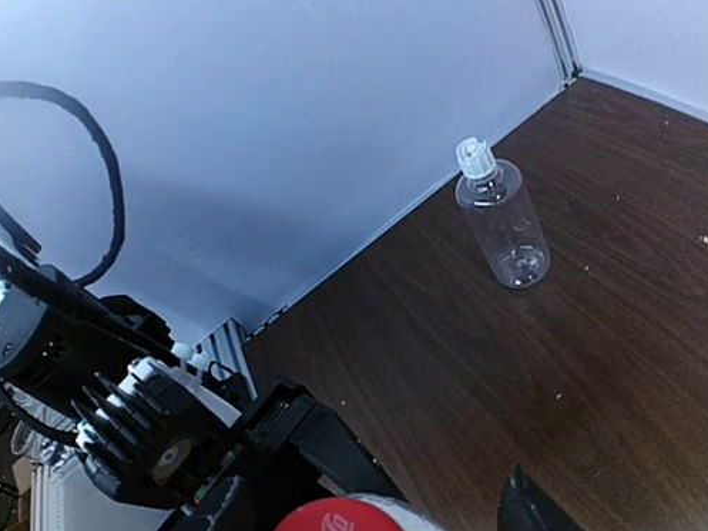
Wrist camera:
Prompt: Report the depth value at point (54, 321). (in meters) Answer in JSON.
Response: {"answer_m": 0.171}

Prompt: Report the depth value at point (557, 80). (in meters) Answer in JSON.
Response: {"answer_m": 0.763}

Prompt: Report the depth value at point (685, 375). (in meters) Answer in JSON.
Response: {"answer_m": 0.363}

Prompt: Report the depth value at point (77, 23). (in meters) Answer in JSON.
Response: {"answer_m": 0.452}

